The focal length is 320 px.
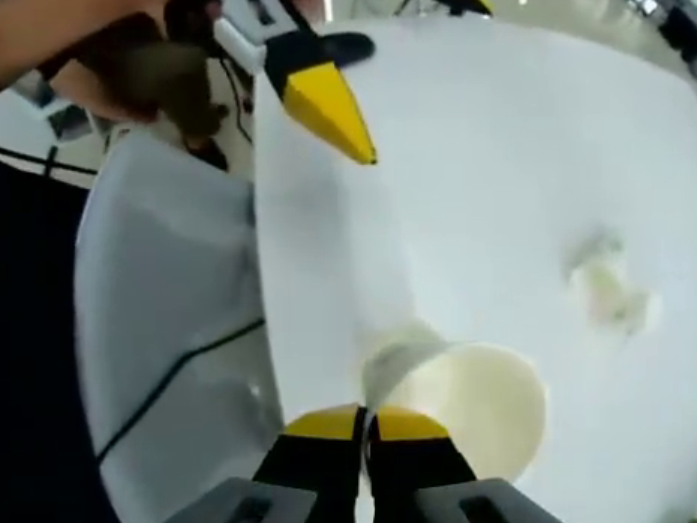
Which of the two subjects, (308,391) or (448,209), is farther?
(448,209)

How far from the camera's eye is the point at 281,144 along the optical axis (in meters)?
0.36

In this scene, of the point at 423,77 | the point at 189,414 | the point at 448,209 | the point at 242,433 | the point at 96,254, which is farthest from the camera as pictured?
the point at 423,77

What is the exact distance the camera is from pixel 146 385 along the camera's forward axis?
206mm

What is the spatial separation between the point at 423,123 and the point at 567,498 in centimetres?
51.9

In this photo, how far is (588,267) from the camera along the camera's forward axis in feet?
0.90

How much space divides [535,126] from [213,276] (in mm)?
442

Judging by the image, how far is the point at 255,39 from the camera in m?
0.11

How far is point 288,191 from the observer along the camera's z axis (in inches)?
13.52

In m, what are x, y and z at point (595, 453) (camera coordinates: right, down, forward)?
(0.312, 0.245, 0.255)

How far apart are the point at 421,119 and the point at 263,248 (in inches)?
9.62

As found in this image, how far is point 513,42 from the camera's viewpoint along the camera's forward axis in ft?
1.30

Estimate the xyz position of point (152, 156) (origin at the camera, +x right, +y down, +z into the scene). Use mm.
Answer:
(-173, -92, 230)

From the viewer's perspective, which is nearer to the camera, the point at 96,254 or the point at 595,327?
the point at 96,254

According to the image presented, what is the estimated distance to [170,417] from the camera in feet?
0.71

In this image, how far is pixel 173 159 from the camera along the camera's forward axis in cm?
25.1

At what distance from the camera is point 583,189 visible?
0.33 meters

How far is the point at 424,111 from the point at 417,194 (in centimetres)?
12.0

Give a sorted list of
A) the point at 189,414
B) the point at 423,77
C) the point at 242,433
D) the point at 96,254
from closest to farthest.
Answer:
1. the point at 96,254
2. the point at 189,414
3. the point at 242,433
4. the point at 423,77

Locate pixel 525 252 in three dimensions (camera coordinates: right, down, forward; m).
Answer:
(0.197, -0.011, 0.317)

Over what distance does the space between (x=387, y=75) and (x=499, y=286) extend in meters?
0.31

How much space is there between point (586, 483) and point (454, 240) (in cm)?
37.4

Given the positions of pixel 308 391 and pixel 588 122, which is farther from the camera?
pixel 588 122
